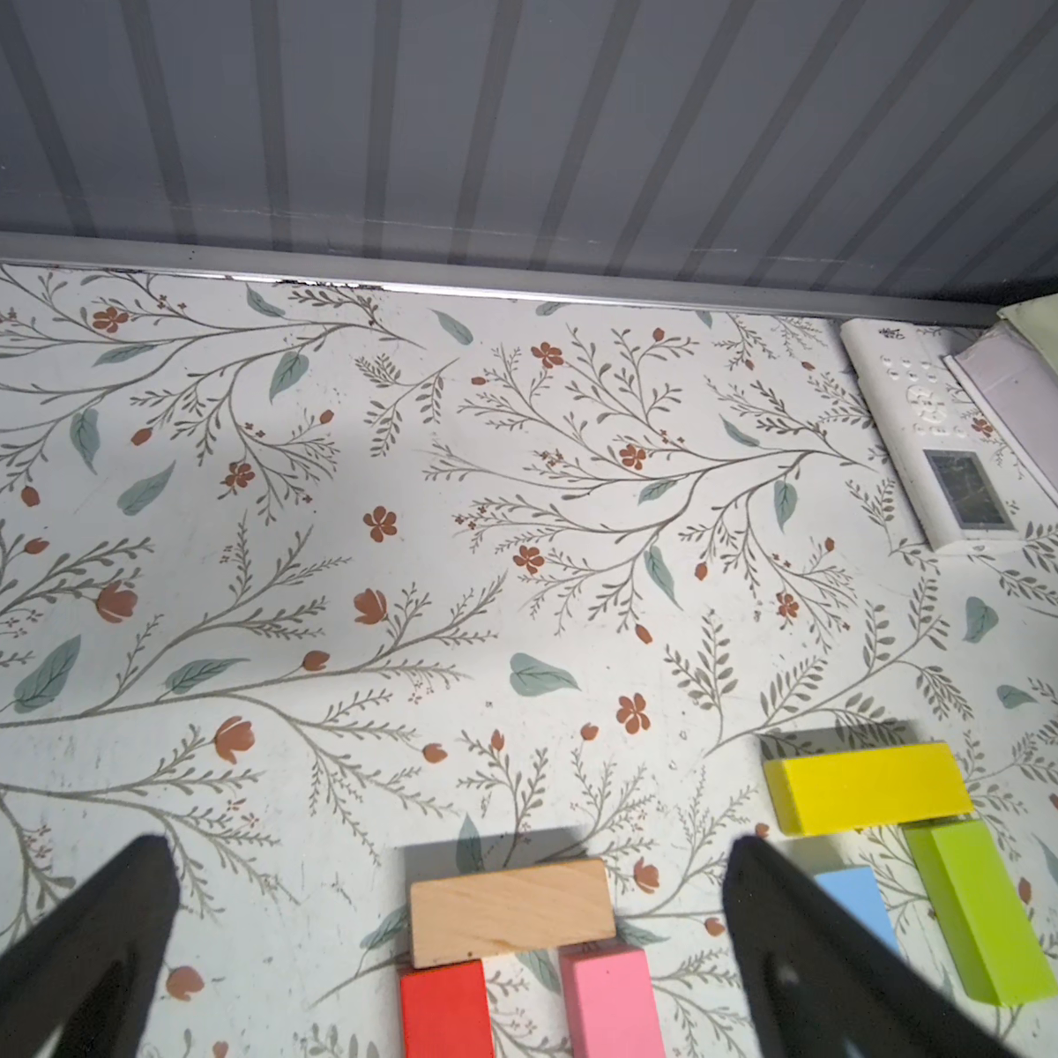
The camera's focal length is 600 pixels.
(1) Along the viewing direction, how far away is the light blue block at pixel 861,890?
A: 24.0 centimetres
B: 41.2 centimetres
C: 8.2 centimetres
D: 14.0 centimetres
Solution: A
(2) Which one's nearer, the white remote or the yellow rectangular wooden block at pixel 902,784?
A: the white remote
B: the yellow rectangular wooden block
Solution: B
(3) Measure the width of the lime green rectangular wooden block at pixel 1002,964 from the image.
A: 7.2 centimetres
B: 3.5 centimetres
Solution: B
